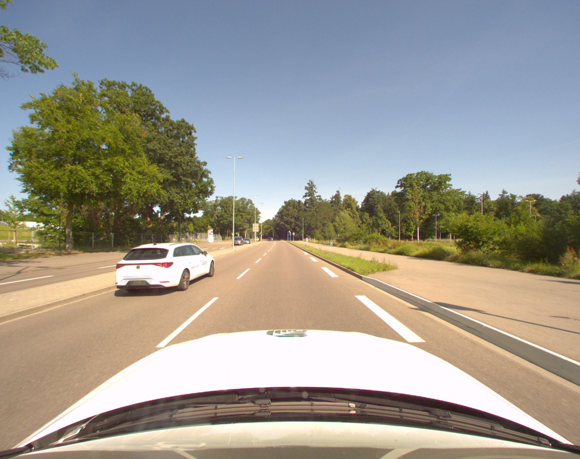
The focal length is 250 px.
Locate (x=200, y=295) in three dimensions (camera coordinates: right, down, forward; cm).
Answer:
(-241, 175, 659)

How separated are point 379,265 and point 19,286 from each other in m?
13.7

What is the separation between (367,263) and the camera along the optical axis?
12.1 m

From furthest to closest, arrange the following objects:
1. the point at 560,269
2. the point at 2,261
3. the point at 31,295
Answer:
the point at 2,261, the point at 560,269, the point at 31,295

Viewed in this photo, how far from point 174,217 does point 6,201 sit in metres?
30.5

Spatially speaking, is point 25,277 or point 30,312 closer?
point 30,312

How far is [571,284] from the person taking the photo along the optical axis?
7484 millimetres

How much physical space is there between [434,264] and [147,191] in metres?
24.4

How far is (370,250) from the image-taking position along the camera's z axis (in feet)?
84.9

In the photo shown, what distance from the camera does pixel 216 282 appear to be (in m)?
8.61

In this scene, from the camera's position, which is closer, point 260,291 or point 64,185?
point 260,291

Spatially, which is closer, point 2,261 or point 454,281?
point 454,281

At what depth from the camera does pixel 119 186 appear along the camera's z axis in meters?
23.6

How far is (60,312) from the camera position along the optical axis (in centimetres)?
528

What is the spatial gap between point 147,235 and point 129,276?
4513 centimetres

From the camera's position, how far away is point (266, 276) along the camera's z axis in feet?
31.9

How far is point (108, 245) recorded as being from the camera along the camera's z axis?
32404mm

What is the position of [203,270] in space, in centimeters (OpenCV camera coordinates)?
(-318, 148, 895)

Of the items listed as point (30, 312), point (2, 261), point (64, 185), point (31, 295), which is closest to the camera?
point (30, 312)

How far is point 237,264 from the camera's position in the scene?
14.6 metres

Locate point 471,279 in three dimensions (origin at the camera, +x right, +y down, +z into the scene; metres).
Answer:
(5.68, 1.56, 7.92)

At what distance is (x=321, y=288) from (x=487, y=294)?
12.7 feet

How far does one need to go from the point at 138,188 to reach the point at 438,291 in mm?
24804
